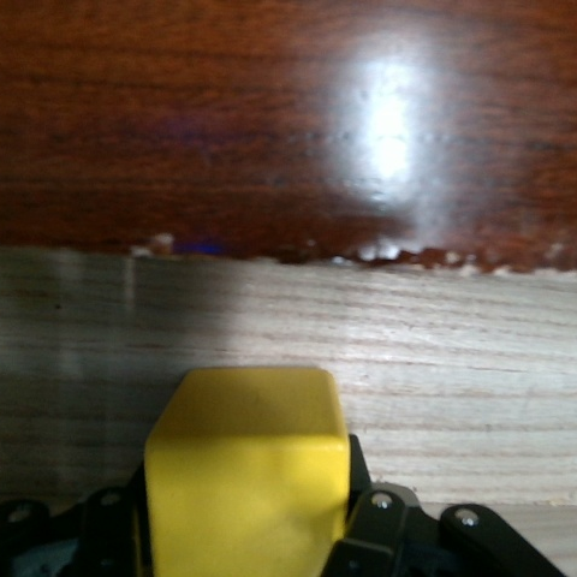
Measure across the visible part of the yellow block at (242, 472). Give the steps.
Real size ≈ 5.0 cm
Edges: (146, 472), (349, 472)
Size in pixels = 349 - 146 = 203 px
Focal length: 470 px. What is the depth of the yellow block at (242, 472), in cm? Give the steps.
Depth = focal length × real size / size in pixels = 470 × 5.0 / 203 = 11.6 cm
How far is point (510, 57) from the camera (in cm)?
7.8
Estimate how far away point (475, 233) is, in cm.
8.4
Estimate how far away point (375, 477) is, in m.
0.18
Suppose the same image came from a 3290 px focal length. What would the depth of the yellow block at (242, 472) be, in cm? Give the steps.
Depth = focal length × real size / size in pixels = 3290 × 5.0 / 203 = 81.0 cm
